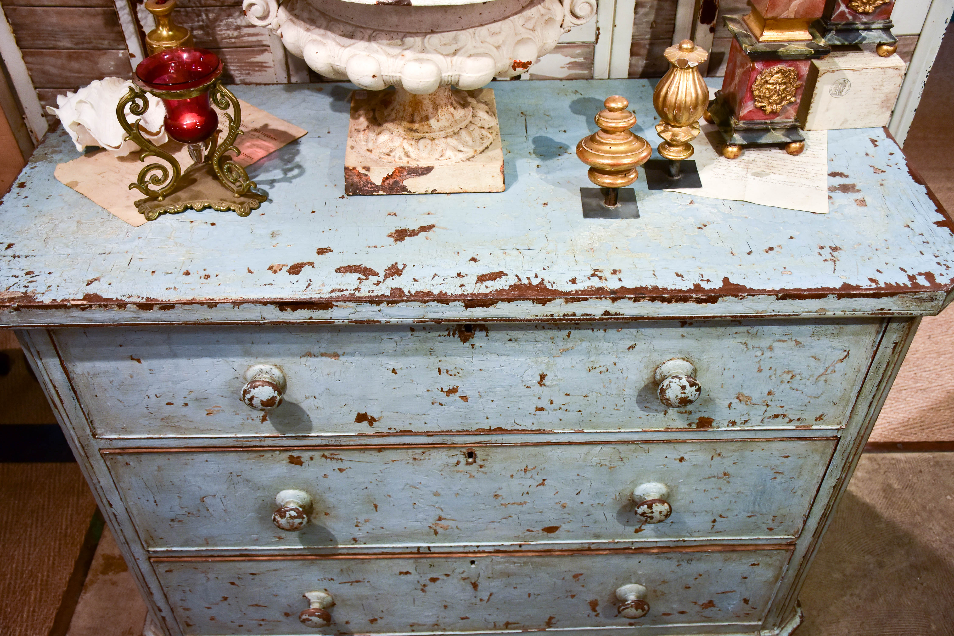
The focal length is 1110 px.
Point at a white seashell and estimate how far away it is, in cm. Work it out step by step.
Pixel: (102, 116)
Edge pixels: (47, 107), (164, 129)
Size in the image = sqrt((164 - 47)^2 + (129 - 107)^2) = 119 px
Physical size: about 14.3 cm
Distance = focal length * physical size / size in the image = 1110 * 14.3 / 119 = 133.4 cm
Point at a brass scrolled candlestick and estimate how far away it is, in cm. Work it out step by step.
Pixel: (191, 130)
Edge pixels: (168, 50), (204, 208)
Size in the image = sqrt((204 - 168)^2 + (208 - 50)^2) = 162 px
Physical size: about 18.3 cm
Distance = focal length * physical size / size in the image = 1110 * 18.3 / 162 = 125.4 cm
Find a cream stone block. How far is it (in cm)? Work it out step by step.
Pixel: (851, 91)
Edge pixels: (798, 110), (903, 71)
Size in the image = sqrt((903 - 798)^2 + (110 - 71)^2) = 112 px
Physical size: about 13.5 cm
Distance = focal length * physical size / size in the image = 1110 * 13.5 / 112 = 133.8 cm
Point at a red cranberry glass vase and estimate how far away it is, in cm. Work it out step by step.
Pixel: (183, 91)
Edge pixels: (170, 49), (199, 159)
Size in the image = sqrt((199 - 170)^2 + (159 - 49)^2) = 114 px
Physical size: about 12.8 cm
Distance = focal length * physical size / size in the image = 1110 * 12.8 / 114 = 124.6 cm
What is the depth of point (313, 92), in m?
1.450
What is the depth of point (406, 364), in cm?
121.1
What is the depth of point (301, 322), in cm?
114.9
